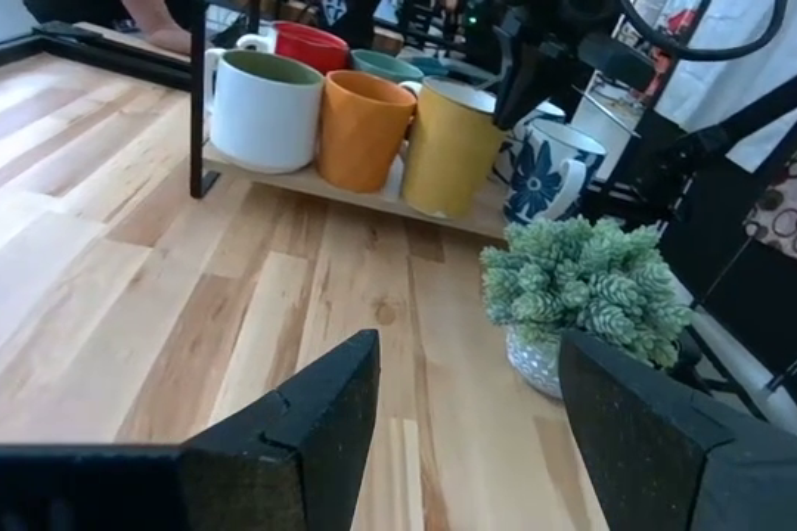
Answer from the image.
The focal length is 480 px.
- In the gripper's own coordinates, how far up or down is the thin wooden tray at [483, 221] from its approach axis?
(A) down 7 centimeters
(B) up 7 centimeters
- (A)
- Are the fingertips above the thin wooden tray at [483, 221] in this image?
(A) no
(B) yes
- (A)
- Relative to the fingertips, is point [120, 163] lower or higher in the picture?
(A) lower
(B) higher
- (B)
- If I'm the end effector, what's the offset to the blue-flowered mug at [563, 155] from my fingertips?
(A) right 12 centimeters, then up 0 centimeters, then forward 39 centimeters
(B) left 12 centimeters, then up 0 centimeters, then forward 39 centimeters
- (A)
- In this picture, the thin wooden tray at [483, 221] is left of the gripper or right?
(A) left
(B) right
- (B)
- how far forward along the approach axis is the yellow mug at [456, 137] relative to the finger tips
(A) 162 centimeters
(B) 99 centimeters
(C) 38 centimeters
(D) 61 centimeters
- (C)
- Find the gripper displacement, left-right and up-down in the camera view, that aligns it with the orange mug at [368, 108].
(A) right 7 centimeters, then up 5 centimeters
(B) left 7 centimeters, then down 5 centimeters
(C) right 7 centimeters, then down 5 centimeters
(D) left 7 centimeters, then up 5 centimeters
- (D)
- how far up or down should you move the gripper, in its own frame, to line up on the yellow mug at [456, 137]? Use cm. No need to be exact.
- up 2 centimeters
